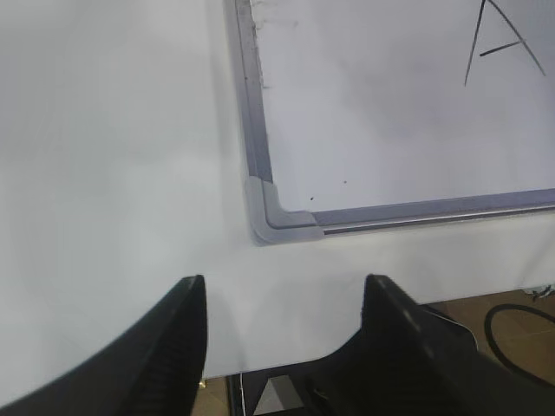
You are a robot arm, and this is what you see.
[request] The surface at <512, 169> closer than 20 centimeters to the lens?
[reply] no
[request] Camera-to-surface at <145, 105> range? Answer in centimeters. No need to be exact.
[reply] 30 centimeters
[request] How far back from the lens is the surface at <127, 113>? Answer in centimeters. No need to be exact.
[reply] 30 centimeters
[request] Tell me how far it is between the surface at <145, 105> and the surface at <197, 294>. Answer in centimeters. No need to be exact.
[reply] 22 centimeters
[request] Measure the straight-line distance from the surface at <127, 113> to the surface at <312, 34>. Answer in centimeters. No need to be exact.
[reply] 15 centimeters
[request] What depth does the camera see the surface at <59, 193> at? Answer in centimeters. No need to be exact.
[reply] 28 centimeters
[request] I want the one farther from the camera, the surface at <197, 294> or the surface at <492, 192>.
[reply] the surface at <492, 192>
